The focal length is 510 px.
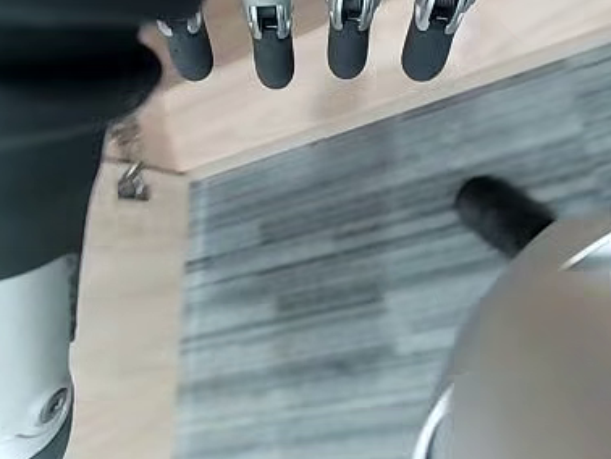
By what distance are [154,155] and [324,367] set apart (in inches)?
13.40

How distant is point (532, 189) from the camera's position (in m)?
0.606

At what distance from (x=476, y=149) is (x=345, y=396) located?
33.8 centimetres

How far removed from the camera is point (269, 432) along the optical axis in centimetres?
68.8

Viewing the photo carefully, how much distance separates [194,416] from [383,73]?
1.691ft

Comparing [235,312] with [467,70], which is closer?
[467,70]

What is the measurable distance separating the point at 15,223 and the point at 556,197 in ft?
2.044

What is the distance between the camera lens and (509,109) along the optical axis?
611 mm

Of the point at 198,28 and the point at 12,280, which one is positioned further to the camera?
the point at 198,28

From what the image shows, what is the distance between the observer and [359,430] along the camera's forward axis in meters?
0.657

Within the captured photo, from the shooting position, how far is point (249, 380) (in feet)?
2.281

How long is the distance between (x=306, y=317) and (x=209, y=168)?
233 millimetres

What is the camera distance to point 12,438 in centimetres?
8.7

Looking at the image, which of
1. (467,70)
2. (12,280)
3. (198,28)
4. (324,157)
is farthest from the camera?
(324,157)

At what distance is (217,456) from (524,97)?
594 millimetres

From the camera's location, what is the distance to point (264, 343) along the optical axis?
2.265ft

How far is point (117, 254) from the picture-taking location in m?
0.531

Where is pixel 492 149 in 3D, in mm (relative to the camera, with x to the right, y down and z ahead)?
(212, -94, 616)

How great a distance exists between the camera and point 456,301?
2.060ft

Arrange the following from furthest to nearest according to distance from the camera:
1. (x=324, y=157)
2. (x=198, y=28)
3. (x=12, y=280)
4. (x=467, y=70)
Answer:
(x=324, y=157), (x=467, y=70), (x=198, y=28), (x=12, y=280)

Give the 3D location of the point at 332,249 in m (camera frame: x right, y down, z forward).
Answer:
(0.032, 0.025, 0.666)

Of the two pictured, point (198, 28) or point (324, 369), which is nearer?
point (198, 28)

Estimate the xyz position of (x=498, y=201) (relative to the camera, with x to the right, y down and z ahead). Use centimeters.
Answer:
(20.6, -3.2, 58.4)
